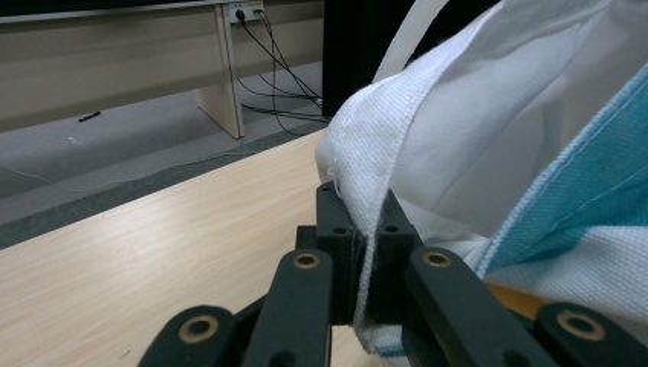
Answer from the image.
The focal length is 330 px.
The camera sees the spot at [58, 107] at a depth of 122.0 cm.
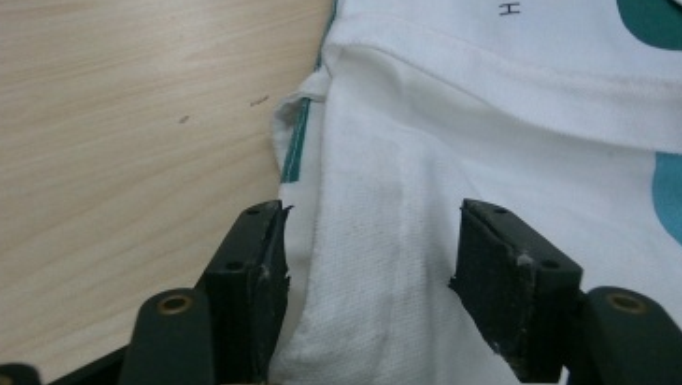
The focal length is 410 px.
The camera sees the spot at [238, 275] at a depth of 6.9 cm.
